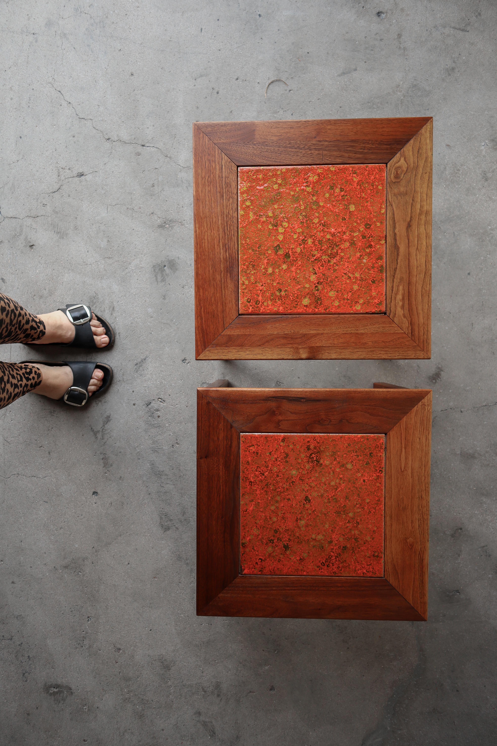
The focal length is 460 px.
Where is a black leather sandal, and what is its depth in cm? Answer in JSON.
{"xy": [80, 380], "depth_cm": 128.0}
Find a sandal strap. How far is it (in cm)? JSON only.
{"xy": [79, 383], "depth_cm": 127.9}
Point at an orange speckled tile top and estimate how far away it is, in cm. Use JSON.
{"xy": [311, 239], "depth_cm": 93.2}
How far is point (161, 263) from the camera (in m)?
1.297
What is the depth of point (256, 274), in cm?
93.7
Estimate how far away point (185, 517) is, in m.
1.301
